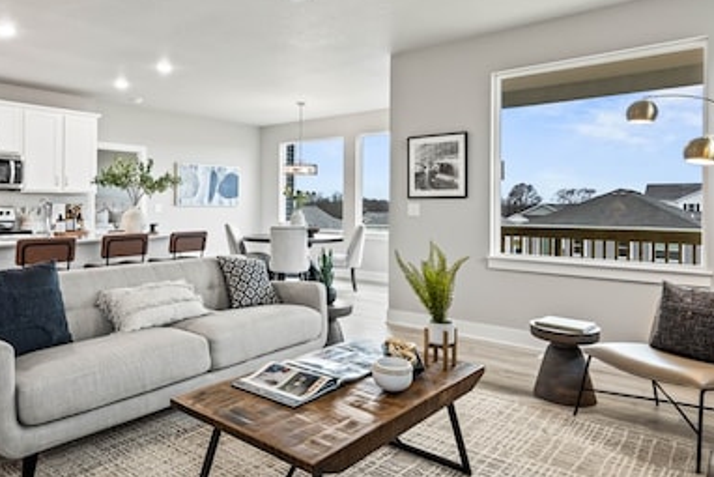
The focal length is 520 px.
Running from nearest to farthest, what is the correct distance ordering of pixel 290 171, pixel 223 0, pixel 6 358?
1. pixel 6 358
2. pixel 223 0
3. pixel 290 171

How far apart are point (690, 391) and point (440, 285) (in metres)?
2.19

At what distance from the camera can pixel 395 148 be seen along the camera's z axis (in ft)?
17.2

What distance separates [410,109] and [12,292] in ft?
12.7

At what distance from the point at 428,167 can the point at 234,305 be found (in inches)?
95.1

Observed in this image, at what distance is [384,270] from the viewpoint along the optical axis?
331 inches

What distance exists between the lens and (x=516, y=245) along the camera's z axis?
15.7 ft

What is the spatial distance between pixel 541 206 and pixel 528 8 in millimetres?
1631

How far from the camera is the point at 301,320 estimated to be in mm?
3501

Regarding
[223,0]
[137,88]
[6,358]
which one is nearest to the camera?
[6,358]

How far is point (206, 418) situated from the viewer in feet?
5.86

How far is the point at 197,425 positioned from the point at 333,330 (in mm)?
1479

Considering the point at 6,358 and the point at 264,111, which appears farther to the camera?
the point at 264,111

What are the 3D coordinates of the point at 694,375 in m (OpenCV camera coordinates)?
(1.55, 0.63, 2.71)

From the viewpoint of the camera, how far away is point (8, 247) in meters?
4.07

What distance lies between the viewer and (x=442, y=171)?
4.97m

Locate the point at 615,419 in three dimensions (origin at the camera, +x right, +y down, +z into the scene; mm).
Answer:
(1396, 989, 3156)

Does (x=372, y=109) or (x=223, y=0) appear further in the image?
(x=372, y=109)

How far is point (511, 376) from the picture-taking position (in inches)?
150

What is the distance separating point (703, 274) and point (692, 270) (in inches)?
2.5

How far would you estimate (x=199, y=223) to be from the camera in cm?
856

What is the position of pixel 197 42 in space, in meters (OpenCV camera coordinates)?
(-1.49, -1.82, 4.56)

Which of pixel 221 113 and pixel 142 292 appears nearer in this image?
pixel 142 292
